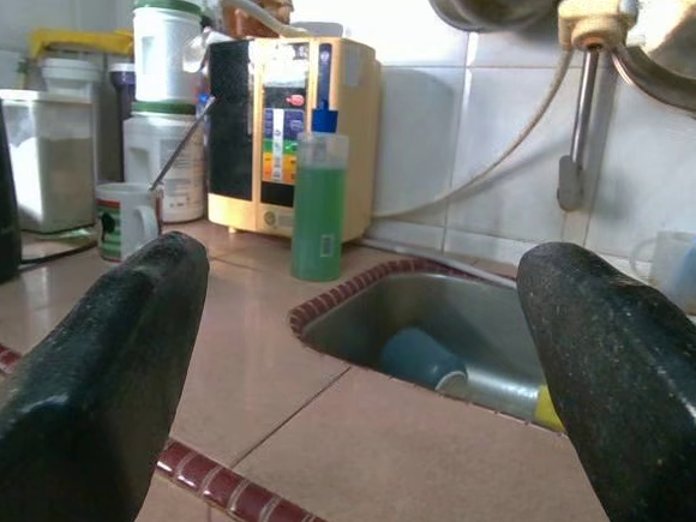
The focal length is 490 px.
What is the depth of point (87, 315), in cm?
6.6
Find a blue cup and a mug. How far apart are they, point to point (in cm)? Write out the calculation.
Blue cup: at (413, 358), depth: about 60.6 cm
Mug: at (127, 205), depth: about 56.7 cm
Difference across the image: about 39.1 cm
Depth difference = 60.6 - 56.7 = 3.9 cm
Straight-line distance = sqrt(difference across the image^2 + depth difference^2) = sqrt(39.1^2 + 3.9^2) = 39.3 cm
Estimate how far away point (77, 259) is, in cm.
60.4
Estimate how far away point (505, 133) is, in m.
0.690
